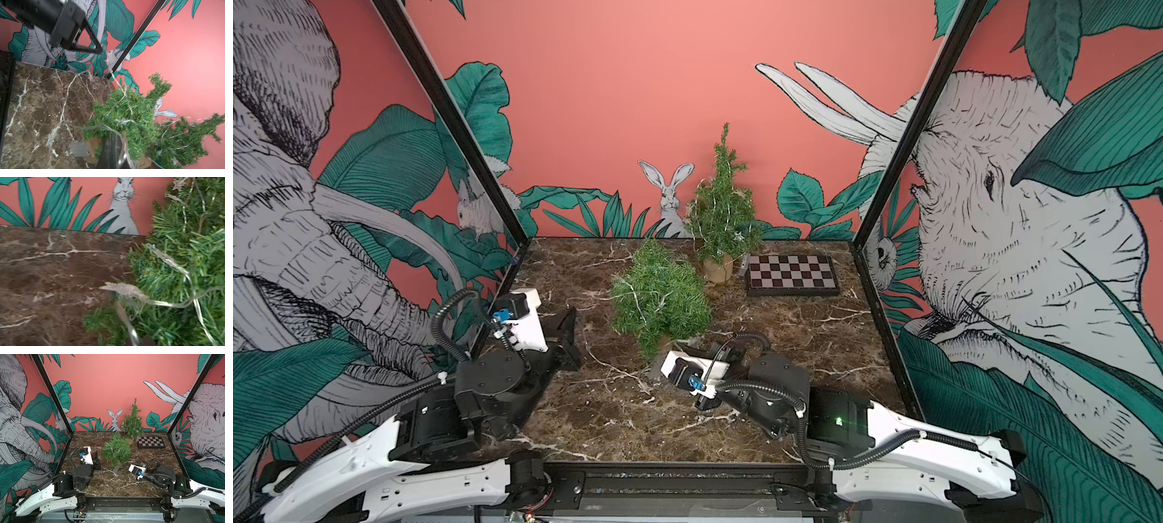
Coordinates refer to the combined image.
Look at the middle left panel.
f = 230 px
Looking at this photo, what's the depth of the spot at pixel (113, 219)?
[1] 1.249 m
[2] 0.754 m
[2]
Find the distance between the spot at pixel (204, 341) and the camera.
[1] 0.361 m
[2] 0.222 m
[2]
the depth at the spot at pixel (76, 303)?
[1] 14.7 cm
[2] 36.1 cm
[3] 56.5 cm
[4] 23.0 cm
[3]
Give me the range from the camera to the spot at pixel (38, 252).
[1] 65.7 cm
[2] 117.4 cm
[1]
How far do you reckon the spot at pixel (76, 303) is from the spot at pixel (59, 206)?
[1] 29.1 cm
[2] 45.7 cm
[1]
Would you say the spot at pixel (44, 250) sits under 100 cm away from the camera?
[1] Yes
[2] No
[1]
